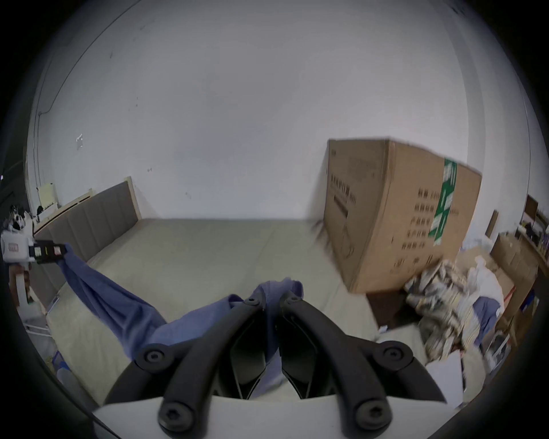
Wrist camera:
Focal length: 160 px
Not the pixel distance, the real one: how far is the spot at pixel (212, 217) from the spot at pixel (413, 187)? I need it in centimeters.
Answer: I get 112.9 centimeters.
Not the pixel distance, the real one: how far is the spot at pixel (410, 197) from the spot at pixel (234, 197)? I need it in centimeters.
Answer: I get 94.3 centimeters.
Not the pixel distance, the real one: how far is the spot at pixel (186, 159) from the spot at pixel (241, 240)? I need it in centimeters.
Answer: I get 66.9 centimeters.
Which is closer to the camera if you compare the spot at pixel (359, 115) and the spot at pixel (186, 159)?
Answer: It's the spot at pixel (359, 115).
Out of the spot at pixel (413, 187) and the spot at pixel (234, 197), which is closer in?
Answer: The nearer one is the spot at pixel (413, 187).
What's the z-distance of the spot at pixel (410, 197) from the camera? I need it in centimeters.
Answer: The depth is 34.1 centimeters.
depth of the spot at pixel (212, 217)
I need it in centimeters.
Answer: That's 110.5 centimeters.
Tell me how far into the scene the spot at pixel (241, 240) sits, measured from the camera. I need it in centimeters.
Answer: Approximately 83.1 centimeters.
